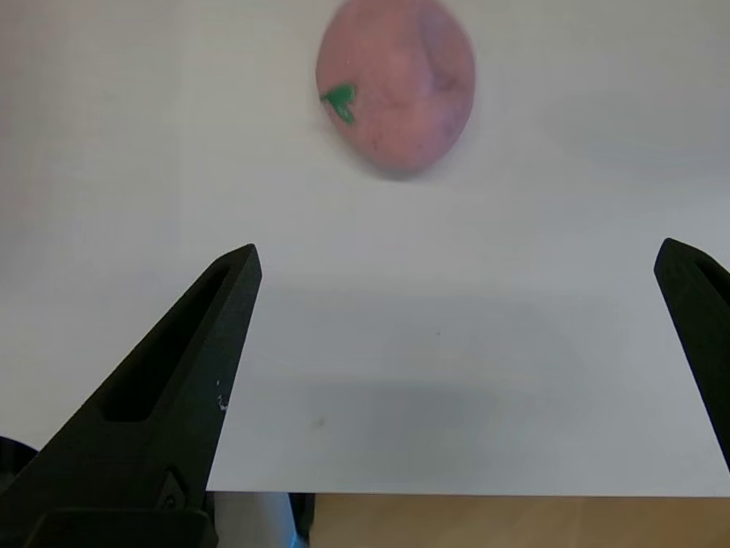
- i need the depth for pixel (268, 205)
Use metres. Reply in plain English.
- Looks like 0.237 m.
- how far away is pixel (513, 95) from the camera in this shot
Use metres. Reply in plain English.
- It's 0.240 m away.
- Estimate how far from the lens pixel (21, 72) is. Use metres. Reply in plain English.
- Approximately 0.227 m.
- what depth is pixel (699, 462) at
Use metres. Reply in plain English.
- About 0.256 m from the camera.
